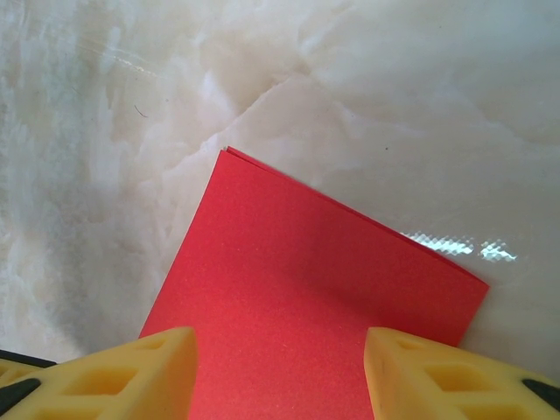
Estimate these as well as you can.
Point <214, 336> closer than point <475, 320>?
No.
How far off is point <101, 374> from whoever took this picture?
The camera sees point <101, 374> at a depth of 7.0 cm.
Depth to point <209, 152>, please.
In camera coordinates, point <209, 152> has a depth of 13.3 cm.
Determine whether point <400, 313> is positioned at a distance of less than 20 cm from the camera.
Yes.
How far would I have to move to get from point <66, 150> to point <101, 374> in a straight line?
The 3D distance between point <66, 150> and point <101, 374> comes to 18.2 cm.
Of point <276, 170> and point <66, 150>, which is a longer way from the camera?
Between point <276, 170> and point <66, 150>, the one lying at greater depth is point <66, 150>.
Determine the distance from point <400, 313> to point <475, 320>.
Going straight from point <400, 313> to point <475, 320> covers 1.7 cm.
